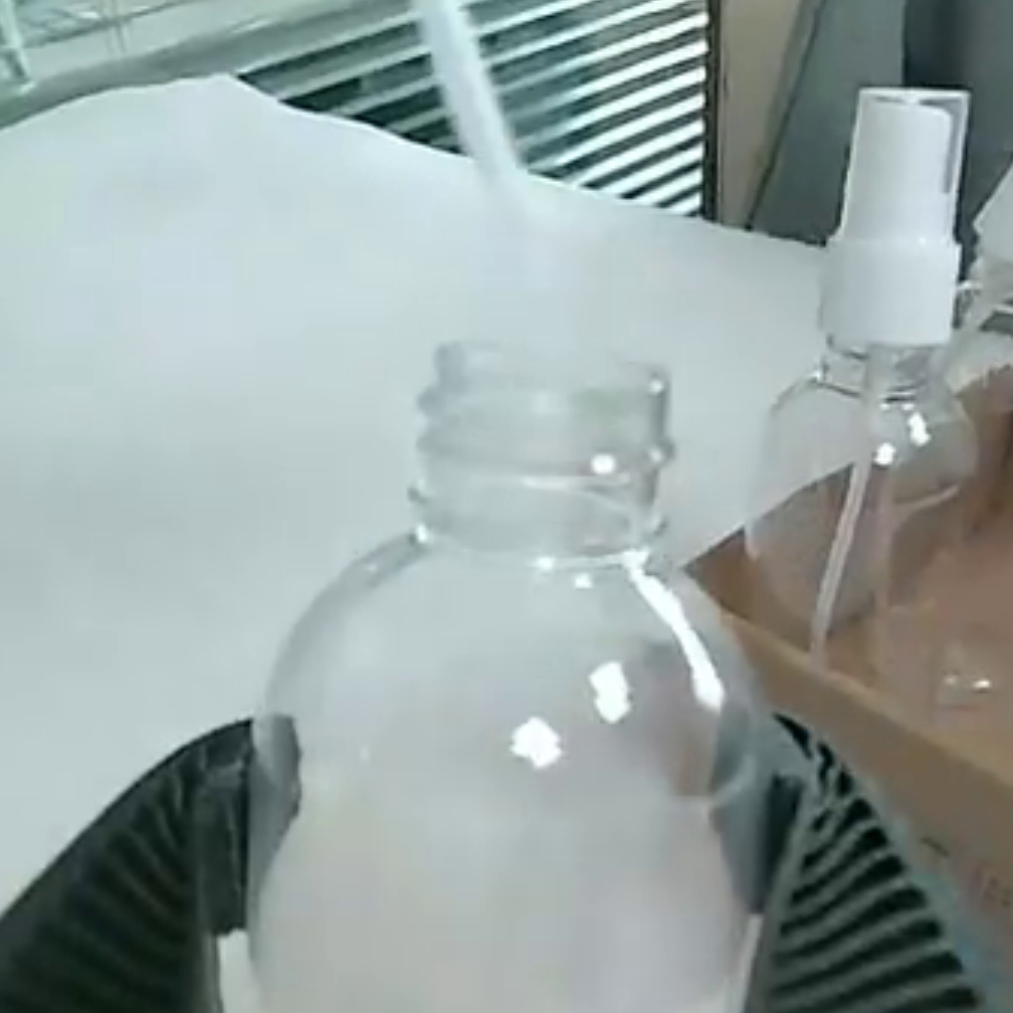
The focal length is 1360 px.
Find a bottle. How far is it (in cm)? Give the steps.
Pixel: (511, 788)
Edge pixels: (250, 819), (753, 833)
Size in the image = sqrt((753 - 250)^2 + (833 - 819)^2) = 503 px
Real size ≈ 4.4 cm
Distance = focal length * real size / size in the image = 1360 * 4.4 / 503 = 11.9 cm
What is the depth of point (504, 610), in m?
0.12
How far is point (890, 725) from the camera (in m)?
0.24
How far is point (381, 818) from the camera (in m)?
0.11
